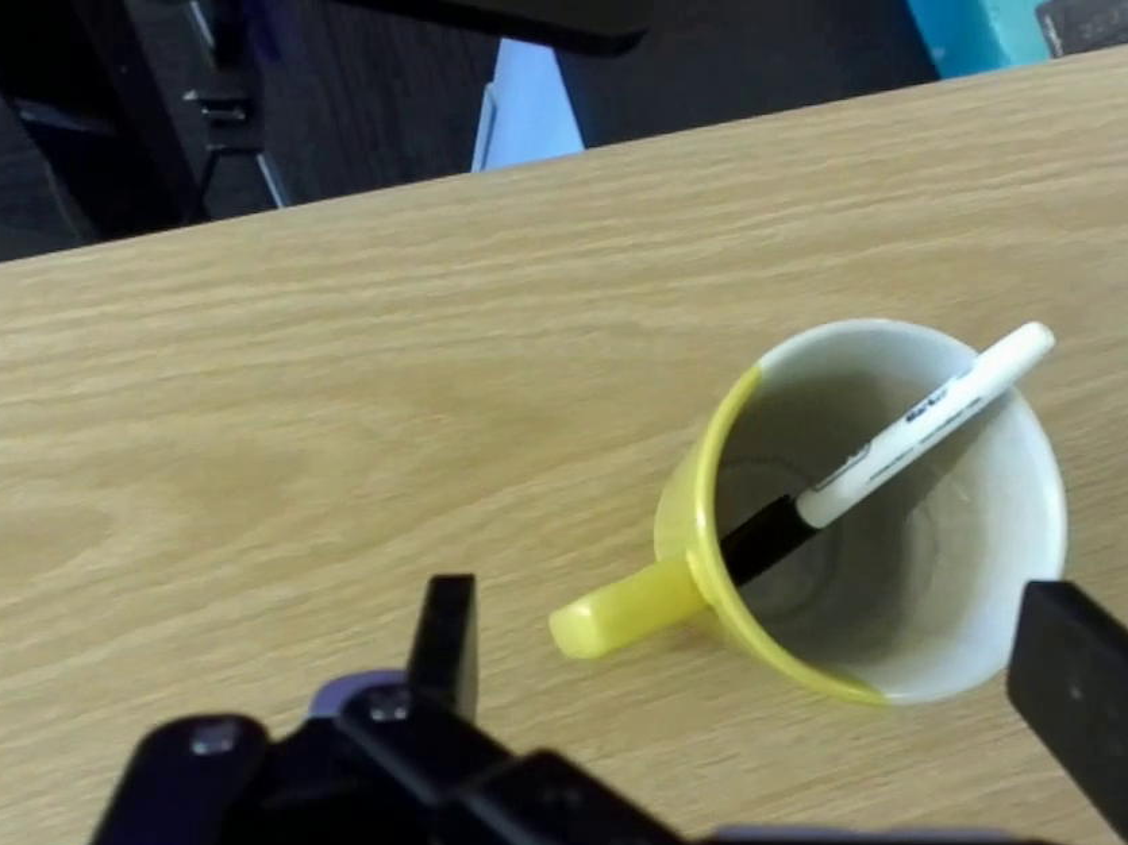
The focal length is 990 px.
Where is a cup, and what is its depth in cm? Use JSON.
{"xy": [978, 579], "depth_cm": 28.1}
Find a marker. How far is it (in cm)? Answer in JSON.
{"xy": [905, 439], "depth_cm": 27.3}
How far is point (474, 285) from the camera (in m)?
0.352
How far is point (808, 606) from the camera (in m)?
0.345
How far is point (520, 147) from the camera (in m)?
0.777
